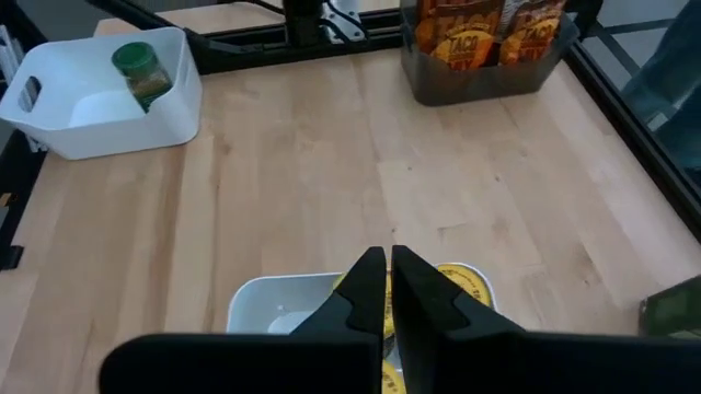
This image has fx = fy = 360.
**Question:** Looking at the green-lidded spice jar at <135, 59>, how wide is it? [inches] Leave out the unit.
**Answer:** 1.6

